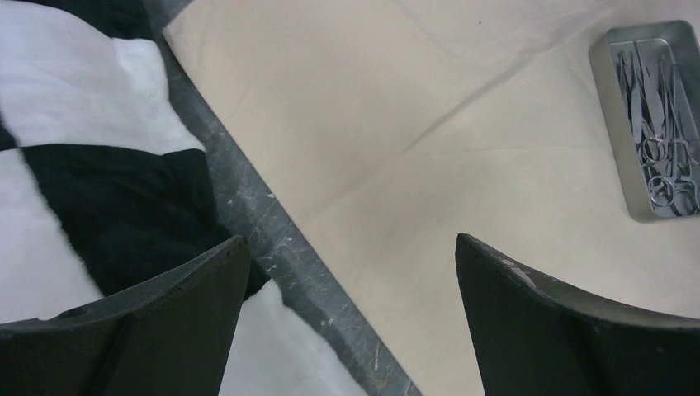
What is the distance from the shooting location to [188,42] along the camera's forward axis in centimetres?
40.8

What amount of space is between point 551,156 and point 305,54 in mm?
287

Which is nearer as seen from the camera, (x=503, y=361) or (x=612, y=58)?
(x=503, y=361)

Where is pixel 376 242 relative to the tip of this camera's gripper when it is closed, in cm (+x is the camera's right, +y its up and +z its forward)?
(2.3, -2.5, 20.9)

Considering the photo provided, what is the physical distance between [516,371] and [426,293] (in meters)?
0.259

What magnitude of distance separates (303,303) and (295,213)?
0.297ft

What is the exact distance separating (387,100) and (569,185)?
0.679ft

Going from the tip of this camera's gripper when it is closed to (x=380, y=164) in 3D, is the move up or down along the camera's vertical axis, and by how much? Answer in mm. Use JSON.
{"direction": "up", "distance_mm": 55}

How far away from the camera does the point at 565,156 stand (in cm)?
36.4

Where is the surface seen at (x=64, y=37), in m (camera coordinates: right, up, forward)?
(-0.236, 0.131, 0.287)

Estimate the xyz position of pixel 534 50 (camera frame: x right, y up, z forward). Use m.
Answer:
(0.197, 0.164, 0.390)

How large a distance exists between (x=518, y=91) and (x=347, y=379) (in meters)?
0.335

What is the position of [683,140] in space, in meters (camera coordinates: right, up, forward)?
(0.332, 0.059, 0.358)

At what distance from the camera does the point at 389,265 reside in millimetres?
353

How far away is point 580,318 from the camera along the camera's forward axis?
6.7 cm

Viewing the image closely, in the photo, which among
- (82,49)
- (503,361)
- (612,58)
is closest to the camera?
(503,361)

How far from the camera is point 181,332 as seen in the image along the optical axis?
0.293 feet

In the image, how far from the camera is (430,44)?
39.9 centimetres

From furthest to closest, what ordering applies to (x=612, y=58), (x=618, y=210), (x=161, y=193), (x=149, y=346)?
(x=612, y=58), (x=618, y=210), (x=161, y=193), (x=149, y=346)

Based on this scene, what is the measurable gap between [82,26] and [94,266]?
0.233 metres

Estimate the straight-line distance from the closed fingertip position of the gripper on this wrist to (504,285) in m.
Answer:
0.067

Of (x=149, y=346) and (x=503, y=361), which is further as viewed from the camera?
(x=503, y=361)

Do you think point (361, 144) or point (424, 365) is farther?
point (361, 144)

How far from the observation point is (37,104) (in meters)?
0.238

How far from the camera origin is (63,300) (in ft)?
0.621

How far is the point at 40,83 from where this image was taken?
24.9cm

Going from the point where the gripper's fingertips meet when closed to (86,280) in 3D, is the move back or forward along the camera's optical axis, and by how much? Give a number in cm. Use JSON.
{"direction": "forward", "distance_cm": 5.0}
